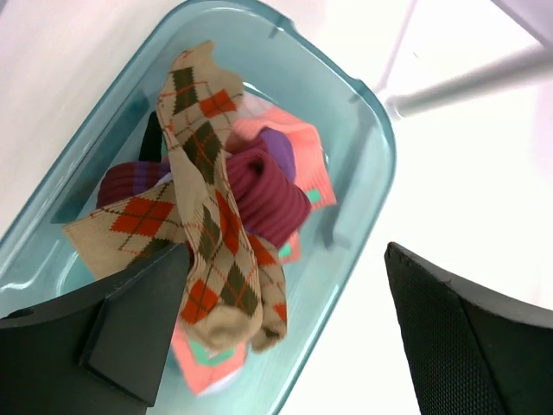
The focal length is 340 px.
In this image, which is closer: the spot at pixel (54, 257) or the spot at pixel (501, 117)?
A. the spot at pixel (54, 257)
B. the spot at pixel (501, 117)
A. the spot at pixel (54, 257)
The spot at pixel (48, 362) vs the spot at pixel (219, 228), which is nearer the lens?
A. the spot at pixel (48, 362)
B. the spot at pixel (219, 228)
A. the spot at pixel (48, 362)
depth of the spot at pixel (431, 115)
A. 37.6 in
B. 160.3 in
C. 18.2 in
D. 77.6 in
C. 18.2 in
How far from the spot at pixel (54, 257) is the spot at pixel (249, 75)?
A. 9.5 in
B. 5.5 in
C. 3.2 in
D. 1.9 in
A. 9.5 in
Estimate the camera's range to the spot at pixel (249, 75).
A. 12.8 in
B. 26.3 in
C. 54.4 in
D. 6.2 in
A. 12.8 in
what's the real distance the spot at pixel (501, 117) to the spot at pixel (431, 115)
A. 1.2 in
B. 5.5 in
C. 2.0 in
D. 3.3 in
B. 5.5 in
